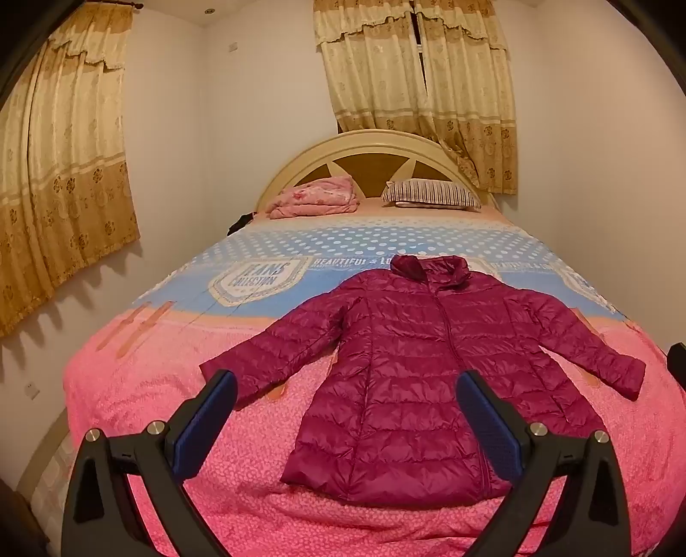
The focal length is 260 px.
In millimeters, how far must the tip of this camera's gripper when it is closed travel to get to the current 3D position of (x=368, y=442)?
214

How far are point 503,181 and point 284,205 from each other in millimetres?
1560

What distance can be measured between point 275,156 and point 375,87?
3.071 feet

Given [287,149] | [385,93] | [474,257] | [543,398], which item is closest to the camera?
[543,398]

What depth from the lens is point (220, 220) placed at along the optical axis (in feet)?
7.062

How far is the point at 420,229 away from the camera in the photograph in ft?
3.627

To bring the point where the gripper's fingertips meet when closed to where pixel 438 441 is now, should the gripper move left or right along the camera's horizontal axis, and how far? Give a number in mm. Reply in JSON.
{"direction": "right", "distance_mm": 111}

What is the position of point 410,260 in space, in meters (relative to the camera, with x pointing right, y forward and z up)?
(0.157, 0.626, 0.085)

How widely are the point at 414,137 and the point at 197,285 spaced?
1.641m

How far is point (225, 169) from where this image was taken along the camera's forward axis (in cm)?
192.9

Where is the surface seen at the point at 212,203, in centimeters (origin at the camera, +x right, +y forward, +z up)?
(-121.5, 208.5, 83.3)

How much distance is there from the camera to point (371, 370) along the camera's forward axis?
15.25 inches

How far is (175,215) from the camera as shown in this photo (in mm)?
1641

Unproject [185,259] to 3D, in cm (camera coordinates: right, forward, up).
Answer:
(-127.9, 182.2, 28.3)

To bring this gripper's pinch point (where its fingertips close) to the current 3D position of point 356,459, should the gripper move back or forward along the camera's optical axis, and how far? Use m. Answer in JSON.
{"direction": "forward", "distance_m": 0.135}

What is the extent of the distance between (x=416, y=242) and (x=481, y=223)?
53.6 cm

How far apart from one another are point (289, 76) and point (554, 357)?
228.7cm

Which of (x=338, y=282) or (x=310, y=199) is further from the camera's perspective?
(x=310, y=199)

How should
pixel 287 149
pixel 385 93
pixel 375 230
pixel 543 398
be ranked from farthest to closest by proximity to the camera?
pixel 287 149 → pixel 385 93 → pixel 375 230 → pixel 543 398

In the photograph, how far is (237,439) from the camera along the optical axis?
0.299 meters

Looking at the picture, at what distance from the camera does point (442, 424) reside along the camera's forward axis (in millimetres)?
292

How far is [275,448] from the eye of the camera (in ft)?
0.954

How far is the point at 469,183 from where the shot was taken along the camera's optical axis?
1.627m

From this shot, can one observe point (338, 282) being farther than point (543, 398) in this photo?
Yes

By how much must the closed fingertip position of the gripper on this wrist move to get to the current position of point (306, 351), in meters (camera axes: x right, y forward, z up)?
(-0.068, 0.315, -0.062)

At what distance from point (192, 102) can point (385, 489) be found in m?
2.617
